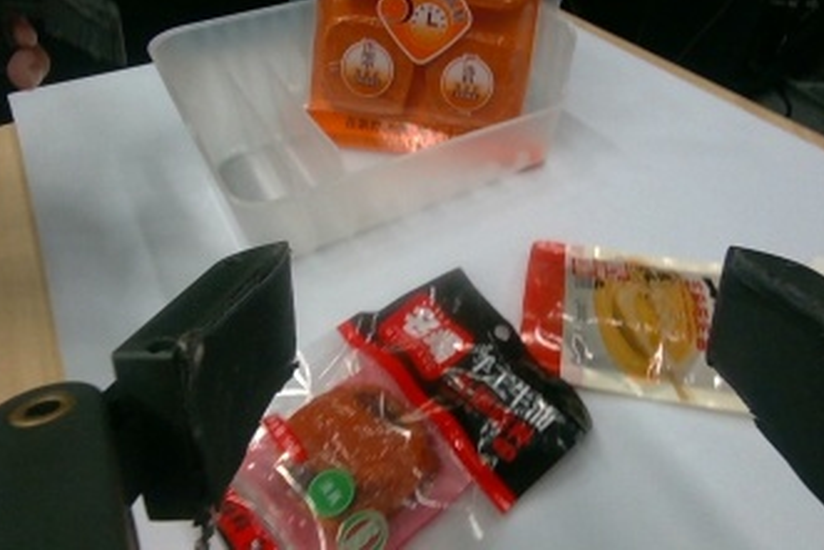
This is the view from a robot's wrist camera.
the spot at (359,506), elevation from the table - 0.9in
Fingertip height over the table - 5.6in
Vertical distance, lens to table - 8.9in
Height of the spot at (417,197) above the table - 0.6in
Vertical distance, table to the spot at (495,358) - 0.7in
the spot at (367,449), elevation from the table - 0.9in
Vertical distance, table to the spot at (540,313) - 0.7in
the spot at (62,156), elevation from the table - 0.0in
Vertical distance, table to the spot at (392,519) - 0.6in
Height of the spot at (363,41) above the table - 2.9in
